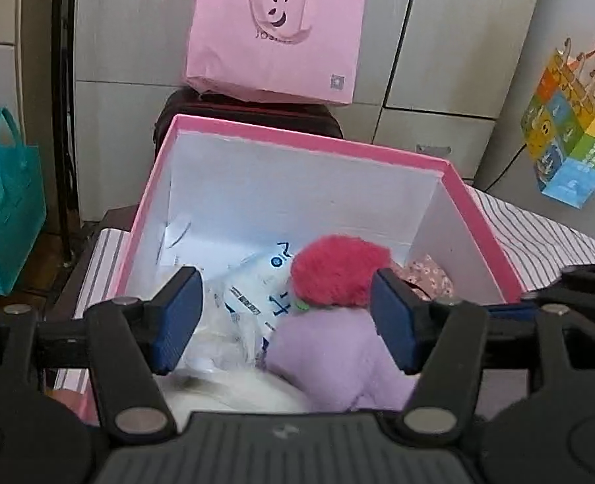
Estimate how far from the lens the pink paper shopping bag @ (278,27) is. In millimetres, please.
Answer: 823 mm
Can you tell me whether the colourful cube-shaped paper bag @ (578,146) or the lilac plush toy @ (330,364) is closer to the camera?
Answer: the lilac plush toy
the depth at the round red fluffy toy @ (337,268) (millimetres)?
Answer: 272 mm
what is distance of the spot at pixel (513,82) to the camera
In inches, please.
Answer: 45.2 in
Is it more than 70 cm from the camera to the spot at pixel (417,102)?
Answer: yes
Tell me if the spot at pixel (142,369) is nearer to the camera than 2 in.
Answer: no
